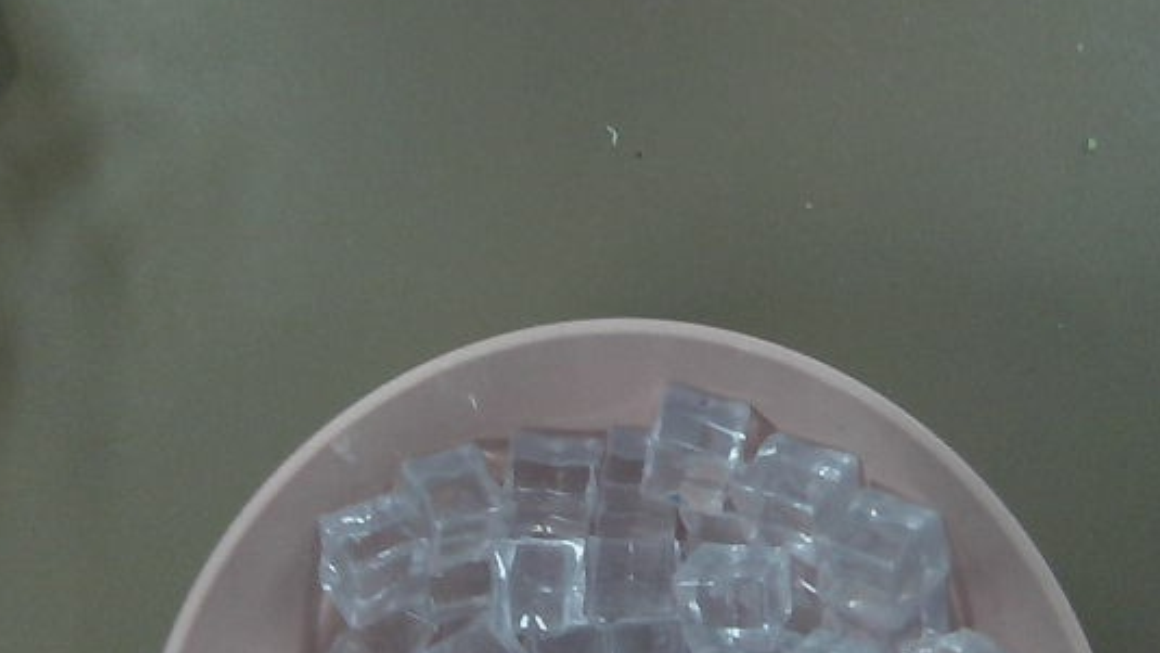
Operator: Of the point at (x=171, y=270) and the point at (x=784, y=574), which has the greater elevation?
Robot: the point at (x=784, y=574)
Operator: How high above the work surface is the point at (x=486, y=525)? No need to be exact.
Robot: approximately 0.06 m
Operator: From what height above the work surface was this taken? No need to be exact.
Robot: approximately 0.31 m
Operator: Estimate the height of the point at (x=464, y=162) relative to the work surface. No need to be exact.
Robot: approximately 0.00 m
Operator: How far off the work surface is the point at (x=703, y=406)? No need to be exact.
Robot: approximately 0.07 m
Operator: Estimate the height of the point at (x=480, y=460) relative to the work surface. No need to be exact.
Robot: approximately 0.06 m
